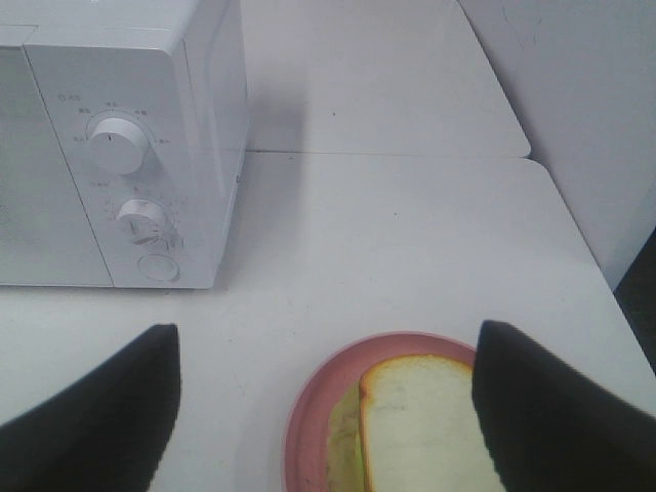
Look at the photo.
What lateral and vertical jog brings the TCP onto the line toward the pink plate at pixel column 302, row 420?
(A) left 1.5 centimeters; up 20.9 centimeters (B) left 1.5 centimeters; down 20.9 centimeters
(B)
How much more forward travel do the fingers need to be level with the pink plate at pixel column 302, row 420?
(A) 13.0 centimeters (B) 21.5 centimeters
(B)
